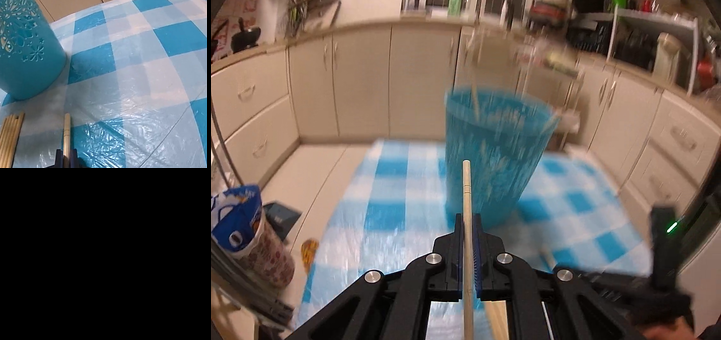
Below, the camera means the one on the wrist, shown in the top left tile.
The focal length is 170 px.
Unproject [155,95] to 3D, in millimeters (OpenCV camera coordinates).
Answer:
(44, 8, 135)

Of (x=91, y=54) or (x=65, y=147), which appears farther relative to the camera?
(x=91, y=54)

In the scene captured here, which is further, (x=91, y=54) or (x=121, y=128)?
(x=91, y=54)

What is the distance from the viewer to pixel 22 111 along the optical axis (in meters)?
0.178

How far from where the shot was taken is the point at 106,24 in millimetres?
245

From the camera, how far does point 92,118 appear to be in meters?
0.141

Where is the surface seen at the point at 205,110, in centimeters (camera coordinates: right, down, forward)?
(8.0, 1.6, 10.9)

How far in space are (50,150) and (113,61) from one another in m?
0.114

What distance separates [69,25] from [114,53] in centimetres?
15.0

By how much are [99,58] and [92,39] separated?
0.049 metres

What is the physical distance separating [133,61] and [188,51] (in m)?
0.062

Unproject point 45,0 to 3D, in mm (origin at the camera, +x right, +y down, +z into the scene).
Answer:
(-347, -584, 968)

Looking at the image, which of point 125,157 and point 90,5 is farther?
point 90,5

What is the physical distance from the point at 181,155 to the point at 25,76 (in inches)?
6.67

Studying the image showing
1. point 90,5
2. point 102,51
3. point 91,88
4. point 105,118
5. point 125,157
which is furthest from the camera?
point 90,5

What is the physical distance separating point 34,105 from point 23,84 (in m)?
0.029

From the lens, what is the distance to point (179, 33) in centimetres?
17.6

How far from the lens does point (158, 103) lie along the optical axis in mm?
129

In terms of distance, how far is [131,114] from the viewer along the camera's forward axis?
13.1cm

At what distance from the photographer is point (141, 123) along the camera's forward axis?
0.123 m

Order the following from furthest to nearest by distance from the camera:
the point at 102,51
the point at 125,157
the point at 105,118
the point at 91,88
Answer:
the point at 102,51 > the point at 91,88 > the point at 105,118 > the point at 125,157

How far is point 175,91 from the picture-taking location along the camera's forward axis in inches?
5.13

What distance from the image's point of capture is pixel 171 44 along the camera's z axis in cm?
16.9
